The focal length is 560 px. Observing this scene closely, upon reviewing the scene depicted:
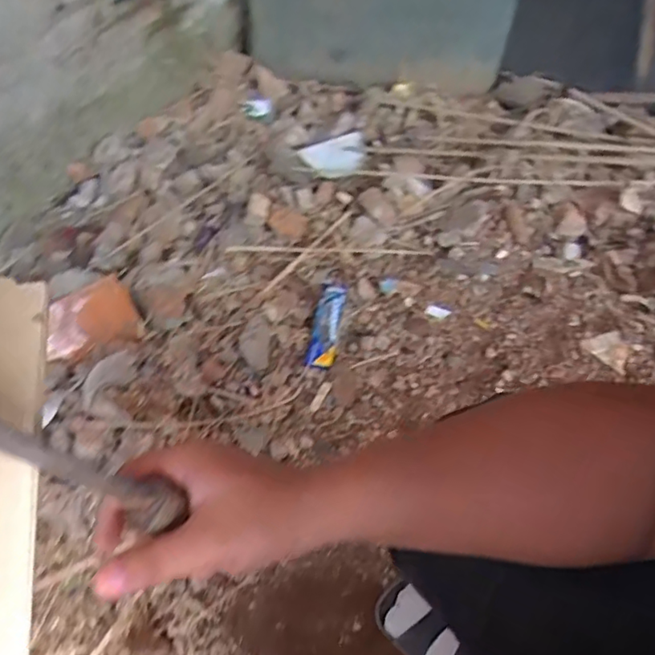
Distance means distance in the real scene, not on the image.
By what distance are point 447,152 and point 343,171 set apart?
0.25m

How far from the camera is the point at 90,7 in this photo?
1241 millimetres

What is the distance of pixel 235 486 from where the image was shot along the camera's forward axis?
32.1 centimetres

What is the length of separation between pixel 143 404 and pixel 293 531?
622mm

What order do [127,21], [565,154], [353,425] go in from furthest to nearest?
[127,21] → [565,154] → [353,425]

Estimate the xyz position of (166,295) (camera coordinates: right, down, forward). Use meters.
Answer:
(-0.290, -0.057, 1.017)

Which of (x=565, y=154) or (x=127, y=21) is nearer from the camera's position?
(x=565, y=154)

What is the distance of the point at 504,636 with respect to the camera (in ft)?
1.23

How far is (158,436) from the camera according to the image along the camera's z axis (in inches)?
35.18

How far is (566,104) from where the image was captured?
51.89 inches

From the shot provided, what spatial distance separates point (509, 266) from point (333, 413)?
0.46 meters

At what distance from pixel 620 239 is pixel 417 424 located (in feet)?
1.86

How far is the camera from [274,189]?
1.23 m

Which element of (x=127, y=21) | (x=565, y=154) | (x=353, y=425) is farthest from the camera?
(x=127, y=21)

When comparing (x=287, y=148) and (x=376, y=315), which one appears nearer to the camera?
(x=376, y=315)

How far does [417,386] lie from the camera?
955 mm

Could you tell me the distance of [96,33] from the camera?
127.6 centimetres

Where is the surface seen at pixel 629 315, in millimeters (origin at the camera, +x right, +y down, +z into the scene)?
(533, -21, 994)

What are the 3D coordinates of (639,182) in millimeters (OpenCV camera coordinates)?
(619, -287, 1118)

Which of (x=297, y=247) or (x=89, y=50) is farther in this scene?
(x=89, y=50)

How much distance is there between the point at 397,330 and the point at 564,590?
684 millimetres

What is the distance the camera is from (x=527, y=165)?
119.5 centimetres

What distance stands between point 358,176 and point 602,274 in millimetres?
544
